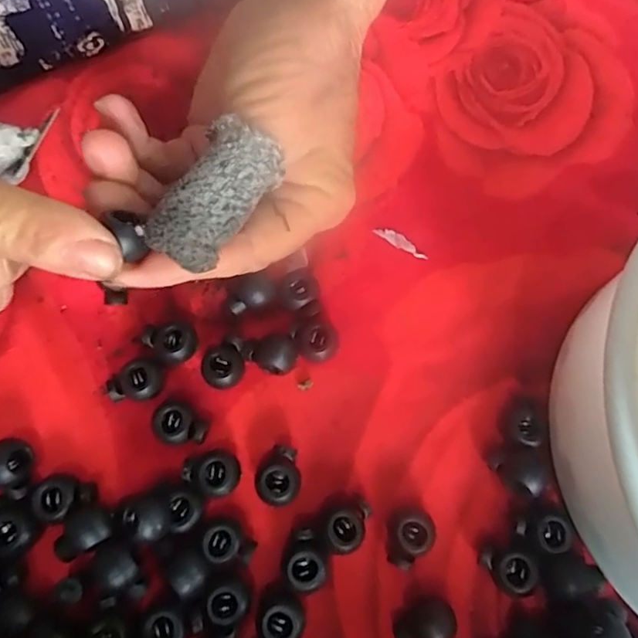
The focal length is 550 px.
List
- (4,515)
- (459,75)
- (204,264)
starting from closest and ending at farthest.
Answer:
(204,264), (4,515), (459,75)

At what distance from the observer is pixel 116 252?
149 millimetres

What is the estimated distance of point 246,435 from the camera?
0.664 ft

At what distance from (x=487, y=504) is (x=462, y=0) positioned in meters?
0.22

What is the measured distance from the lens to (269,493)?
0.19 metres

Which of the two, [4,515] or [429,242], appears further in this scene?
[429,242]

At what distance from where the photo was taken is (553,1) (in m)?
0.25

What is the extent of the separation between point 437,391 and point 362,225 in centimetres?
7.3

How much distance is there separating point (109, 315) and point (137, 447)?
0.05 metres

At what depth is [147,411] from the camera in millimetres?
205

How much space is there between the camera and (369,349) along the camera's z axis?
0.21 metres

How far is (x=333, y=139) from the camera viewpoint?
0.602 feet

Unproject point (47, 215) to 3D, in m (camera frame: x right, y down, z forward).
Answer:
(-0.071, -0.027, 0.141)

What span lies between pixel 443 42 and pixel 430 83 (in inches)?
0.89

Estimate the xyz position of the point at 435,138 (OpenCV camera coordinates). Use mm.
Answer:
(51, -79, 236)

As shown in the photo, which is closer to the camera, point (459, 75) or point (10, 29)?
point (10, 29)

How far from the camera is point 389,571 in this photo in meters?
0.19

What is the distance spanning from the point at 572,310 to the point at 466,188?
6.6 cm

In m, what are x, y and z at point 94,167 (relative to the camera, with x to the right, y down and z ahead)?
(-0.068, -0.046, 0.162)

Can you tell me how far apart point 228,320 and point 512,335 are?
0.11 meters

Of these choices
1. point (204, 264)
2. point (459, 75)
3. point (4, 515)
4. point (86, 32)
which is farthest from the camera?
point (459, 75)

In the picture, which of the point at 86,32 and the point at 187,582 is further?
the point at 86,32

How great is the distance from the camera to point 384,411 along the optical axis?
205mm
